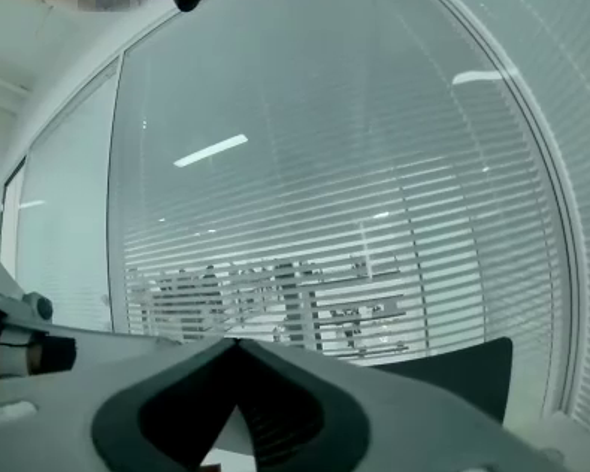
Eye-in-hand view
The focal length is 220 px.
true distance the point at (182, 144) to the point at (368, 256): 56 cm
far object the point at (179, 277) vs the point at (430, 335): the point at (179, 277)
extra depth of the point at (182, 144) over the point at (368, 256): 10 cm
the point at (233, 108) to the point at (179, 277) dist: 48 cm
